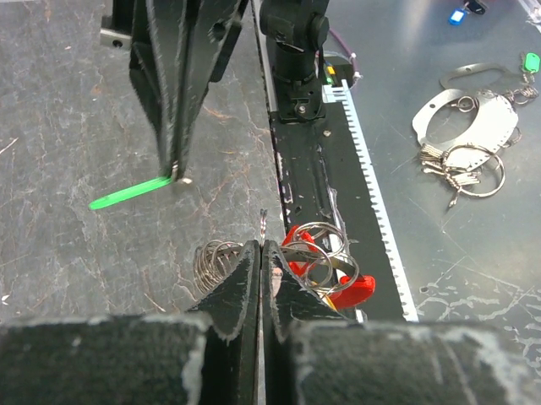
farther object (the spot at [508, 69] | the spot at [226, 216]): spot at [508, 69]
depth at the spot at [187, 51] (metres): 0.185
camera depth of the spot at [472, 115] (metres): 0.550
